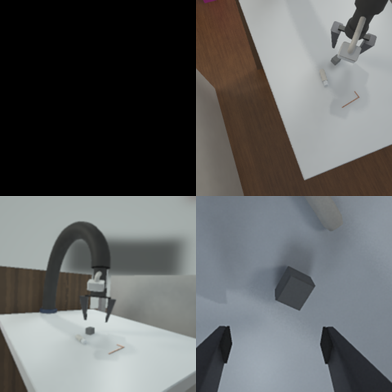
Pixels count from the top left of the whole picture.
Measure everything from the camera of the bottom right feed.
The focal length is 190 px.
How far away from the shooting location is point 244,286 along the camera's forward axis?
6.32 inches

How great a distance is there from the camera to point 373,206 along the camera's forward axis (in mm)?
143

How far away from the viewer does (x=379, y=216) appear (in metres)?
0.147

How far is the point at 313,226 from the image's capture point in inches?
5.72

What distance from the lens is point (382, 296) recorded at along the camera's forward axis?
0.182 meters

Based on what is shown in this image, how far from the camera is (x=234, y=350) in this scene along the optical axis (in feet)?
0.621

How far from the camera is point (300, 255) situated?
15.5cm
